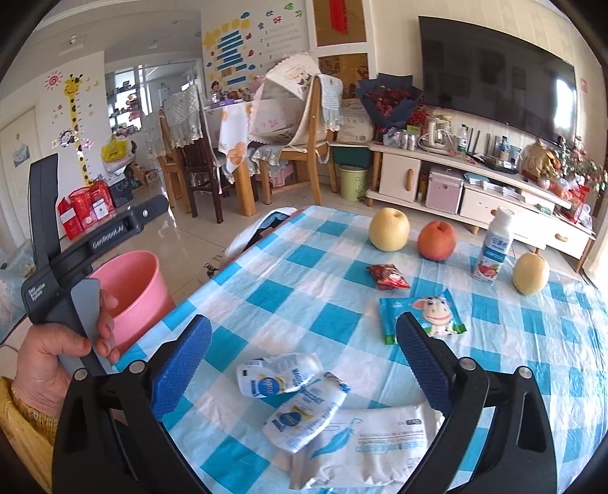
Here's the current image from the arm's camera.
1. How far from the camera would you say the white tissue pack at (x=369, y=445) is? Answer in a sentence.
It's roughly 15.6 centimeters from the lens.
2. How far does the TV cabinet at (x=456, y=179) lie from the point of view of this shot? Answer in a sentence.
That's 111.7 centimeters.
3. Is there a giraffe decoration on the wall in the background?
Yes, a yellow giraffe decoration is on the wall at the left.
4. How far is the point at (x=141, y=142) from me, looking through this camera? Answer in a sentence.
It's about 265.3 centimeters away.
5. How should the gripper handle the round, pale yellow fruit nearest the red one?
Grasp its sides gently to avoid bruising.
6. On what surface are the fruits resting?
They are resting on a table covered with a blue and white checked cloth.
